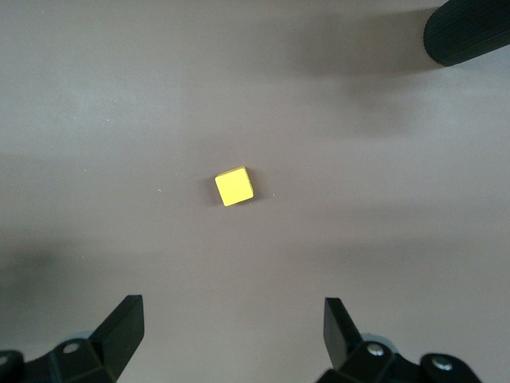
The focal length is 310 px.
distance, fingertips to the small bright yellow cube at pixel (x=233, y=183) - 13.0 in
